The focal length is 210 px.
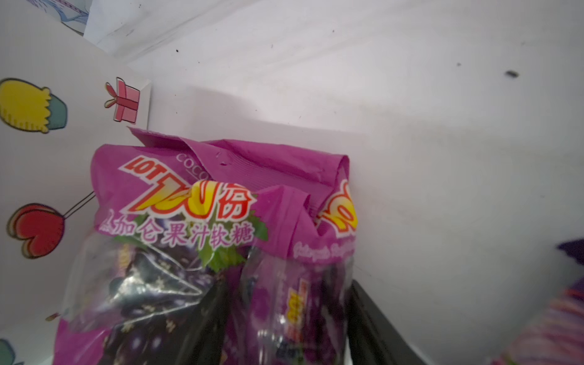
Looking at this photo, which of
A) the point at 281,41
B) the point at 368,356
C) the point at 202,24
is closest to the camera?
the point at 368,356

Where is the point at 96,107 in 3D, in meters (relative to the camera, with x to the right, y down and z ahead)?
(-0.140, -0.050, 0.142)

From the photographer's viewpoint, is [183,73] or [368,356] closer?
[368,356]

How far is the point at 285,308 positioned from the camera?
7.5 cm

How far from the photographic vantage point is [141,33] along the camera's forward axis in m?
0.210

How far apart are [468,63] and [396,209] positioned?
6.9 cm

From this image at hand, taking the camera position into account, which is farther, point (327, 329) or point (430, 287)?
point (430, 287)

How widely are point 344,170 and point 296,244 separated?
0.043 m

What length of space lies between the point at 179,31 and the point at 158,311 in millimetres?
210

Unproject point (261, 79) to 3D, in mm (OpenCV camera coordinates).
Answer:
(-21, -66, 138)

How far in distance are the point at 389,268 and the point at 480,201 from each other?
48mm

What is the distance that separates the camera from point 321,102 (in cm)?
12.0

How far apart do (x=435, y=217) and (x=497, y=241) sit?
0.022 metres

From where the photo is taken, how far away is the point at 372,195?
0.362ft

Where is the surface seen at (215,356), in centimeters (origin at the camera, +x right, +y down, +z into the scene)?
(-2.9, 6.2, 8.1)

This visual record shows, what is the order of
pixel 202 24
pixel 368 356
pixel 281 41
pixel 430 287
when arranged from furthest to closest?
pixel 202 24 > pixel 281 41 > pixel 430 287 > pixel 368 356

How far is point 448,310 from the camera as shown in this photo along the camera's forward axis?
9.8cm

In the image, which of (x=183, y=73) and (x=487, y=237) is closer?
(x=487, y=237)

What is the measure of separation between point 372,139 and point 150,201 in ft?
0.366

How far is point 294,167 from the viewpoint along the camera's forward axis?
10.3 centimetres

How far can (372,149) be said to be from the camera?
11.0cm

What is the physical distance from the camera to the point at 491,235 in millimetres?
91

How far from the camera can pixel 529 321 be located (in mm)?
87
